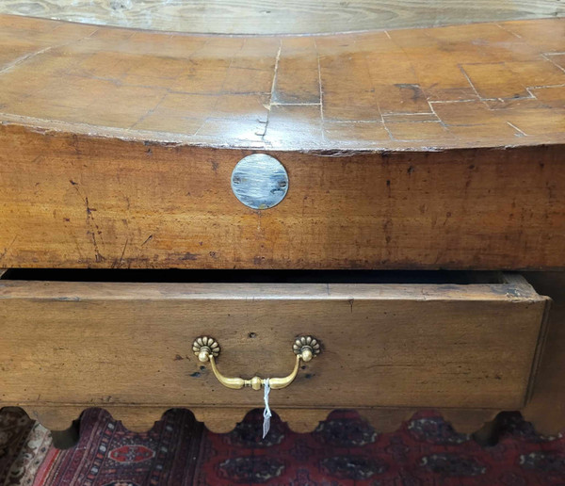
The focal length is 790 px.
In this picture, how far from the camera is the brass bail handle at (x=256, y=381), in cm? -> 82.8 cm
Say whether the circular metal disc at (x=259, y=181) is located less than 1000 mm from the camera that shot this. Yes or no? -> Yes
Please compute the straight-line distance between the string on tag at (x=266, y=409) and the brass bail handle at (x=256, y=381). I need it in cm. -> 4.1 cm
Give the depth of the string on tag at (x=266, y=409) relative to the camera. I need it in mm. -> 850 mm
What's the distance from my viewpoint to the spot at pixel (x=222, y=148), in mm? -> 774 mm
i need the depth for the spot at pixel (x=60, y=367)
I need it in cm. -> 84.2 cm
